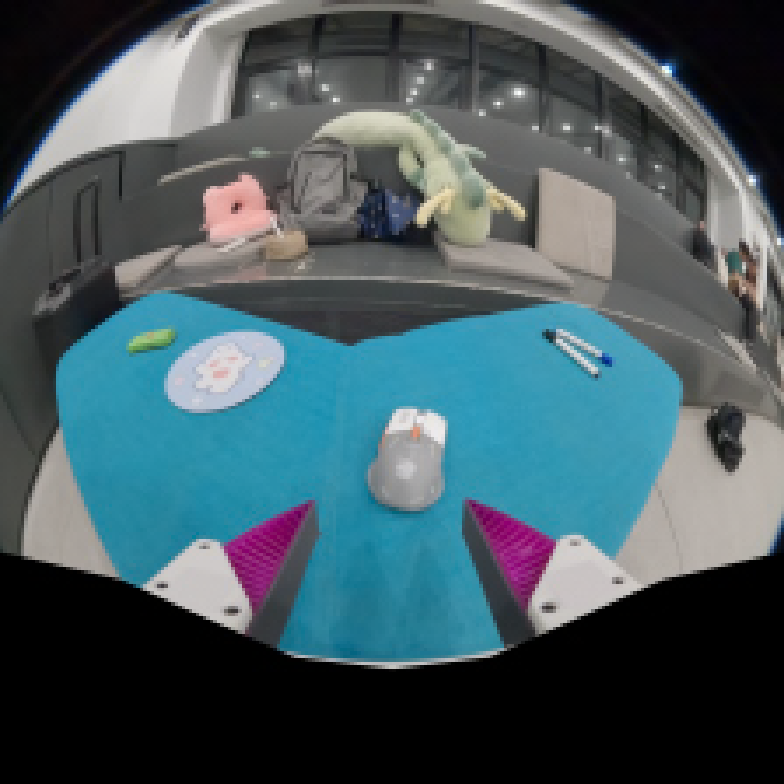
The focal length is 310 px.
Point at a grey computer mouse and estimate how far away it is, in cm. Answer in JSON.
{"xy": [407, 474], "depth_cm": 26.2}
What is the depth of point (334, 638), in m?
0.170
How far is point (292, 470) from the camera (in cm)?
29.4
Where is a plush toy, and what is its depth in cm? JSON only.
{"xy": [460, 197], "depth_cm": 83.0}
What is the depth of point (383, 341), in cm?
50.2
